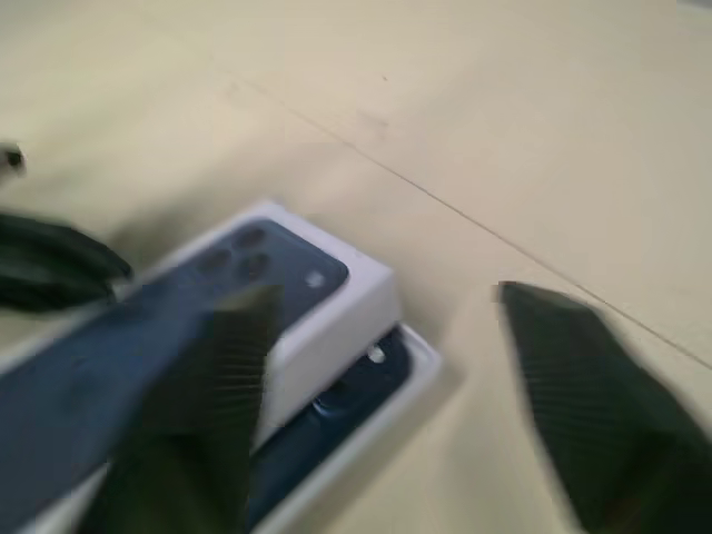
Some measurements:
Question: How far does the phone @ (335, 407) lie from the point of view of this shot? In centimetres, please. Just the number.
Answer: 17.4

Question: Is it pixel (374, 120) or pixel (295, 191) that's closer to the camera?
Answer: pixel (295, 191)

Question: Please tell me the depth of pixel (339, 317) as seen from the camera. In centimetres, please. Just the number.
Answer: 16.3

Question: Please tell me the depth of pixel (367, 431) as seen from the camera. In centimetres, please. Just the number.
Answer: 17.4

